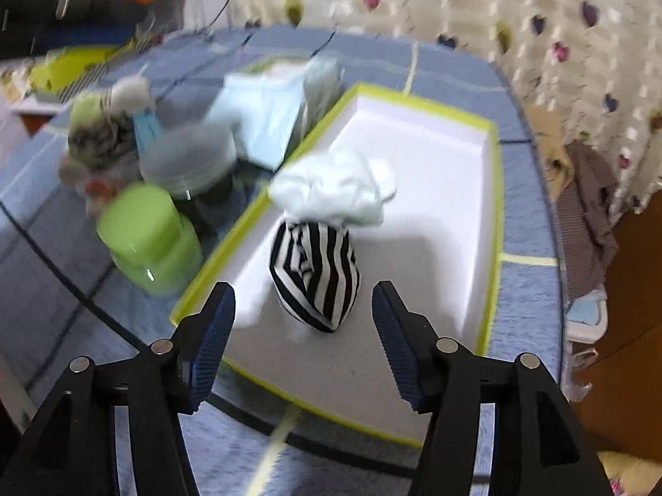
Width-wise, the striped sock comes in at 5.3 cm.
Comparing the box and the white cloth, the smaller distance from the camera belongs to the white cloth.
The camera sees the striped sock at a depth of 15.7 cm.
